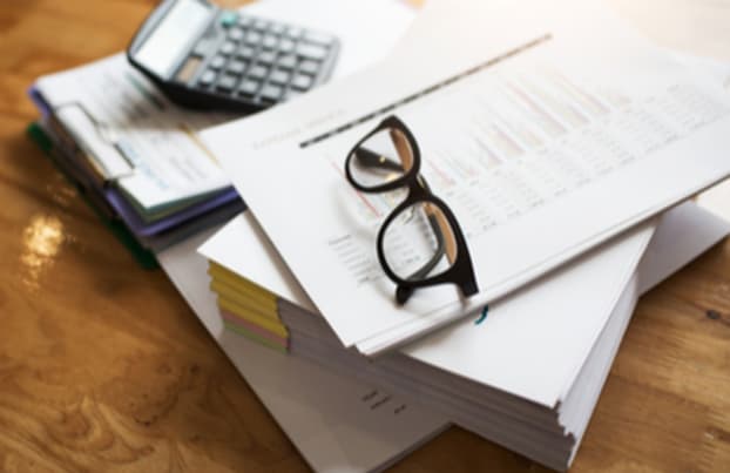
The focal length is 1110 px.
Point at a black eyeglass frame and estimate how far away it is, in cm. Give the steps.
Position in the image: (413, 197)
Edge pixels: (376, 127), (465, 296)
Size in pixels = sqrt((465 - 376)**2 + (296 - 127)**2) = 191 px
Physical size ~ 12.9 cm
Depth = focal length * physical size / size in pixels = 1110 * 12.9 / 191 = 75.0 cm
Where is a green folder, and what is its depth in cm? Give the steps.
Position in the image: (96, 208)
Edge pixels: (28, 126), (153, 268)
Size in pixels = sqrt((153 - 28)**2 + (268 - 126)**2) = 189 px
Physical size ~ 15.6 cm
Depth = focal length * physical size / size in pixels = 1110 * 15.6 / 189 = 91.6 cm
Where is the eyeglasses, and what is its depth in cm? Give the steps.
Position in the image: (416, 218)
Edge pixels: (373, 129), (465, 296)
Size in pixels = sqrt((465 - 373)**2 + (296 - 129)**2) = 191 px
Physical size ~ 13.6 cm
Depth = focal length * physical size / size in pixels = 1110 * 13.6 / 191 = 79.0 cm
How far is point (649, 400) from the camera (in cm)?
79.0
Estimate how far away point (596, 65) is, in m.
0.912
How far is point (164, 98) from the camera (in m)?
1.010
